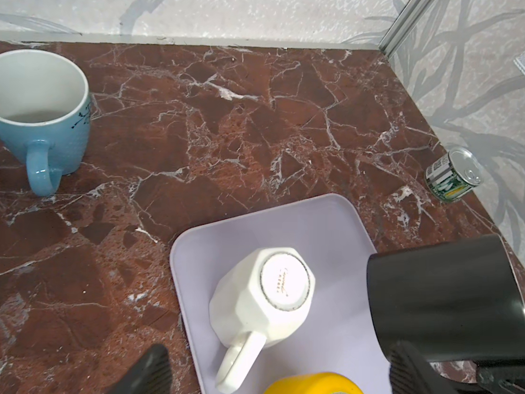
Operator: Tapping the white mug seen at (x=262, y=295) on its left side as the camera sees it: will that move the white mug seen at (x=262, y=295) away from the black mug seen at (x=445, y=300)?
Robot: no
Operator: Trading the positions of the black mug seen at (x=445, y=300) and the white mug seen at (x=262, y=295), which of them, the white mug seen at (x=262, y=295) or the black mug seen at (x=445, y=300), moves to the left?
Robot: the black mug
